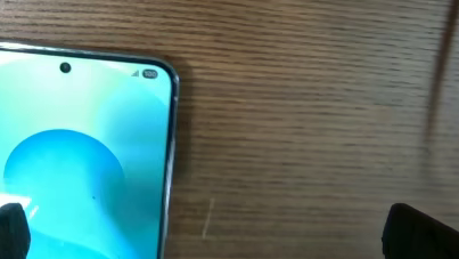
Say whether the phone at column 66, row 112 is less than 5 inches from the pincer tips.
yes
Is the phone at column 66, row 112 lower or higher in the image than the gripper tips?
higher
